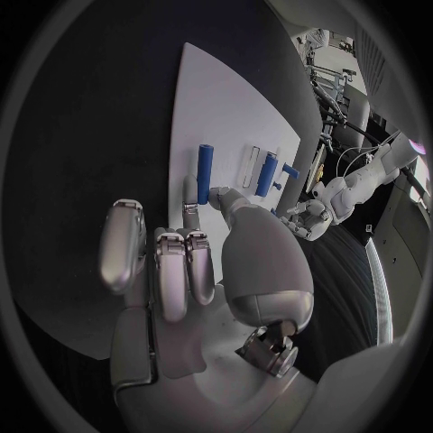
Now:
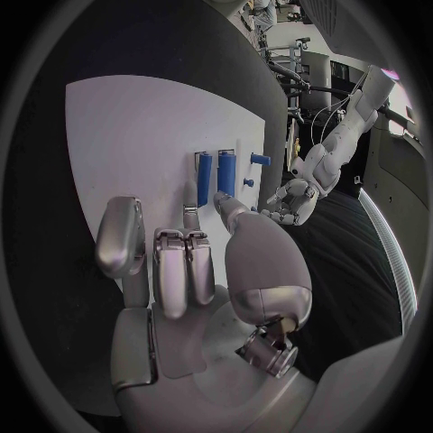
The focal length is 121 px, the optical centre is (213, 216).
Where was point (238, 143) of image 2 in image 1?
[278, 151]
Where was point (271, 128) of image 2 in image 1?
[303, 147]
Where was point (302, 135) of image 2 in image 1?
[328, 163]
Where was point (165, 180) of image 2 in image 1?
[226, 156]
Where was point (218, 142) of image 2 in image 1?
[266, 144]
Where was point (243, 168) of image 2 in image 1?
[276, 172]
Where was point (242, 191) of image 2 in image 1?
[270, 191]
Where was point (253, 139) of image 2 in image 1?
[288, 151]
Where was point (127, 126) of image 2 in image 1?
[216, 103]
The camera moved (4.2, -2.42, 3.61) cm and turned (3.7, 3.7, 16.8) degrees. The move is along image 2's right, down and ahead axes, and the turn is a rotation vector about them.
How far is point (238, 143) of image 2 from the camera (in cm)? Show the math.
Match in image 1: (278, 151)
Lens distortion: too large to triangulate
Depth ≈ 20.5 cm
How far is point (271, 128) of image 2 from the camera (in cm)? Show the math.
Match in image 1: (303, 147)
Lens distortion: too large to triangulate
Depth ≈ 34.4 cm
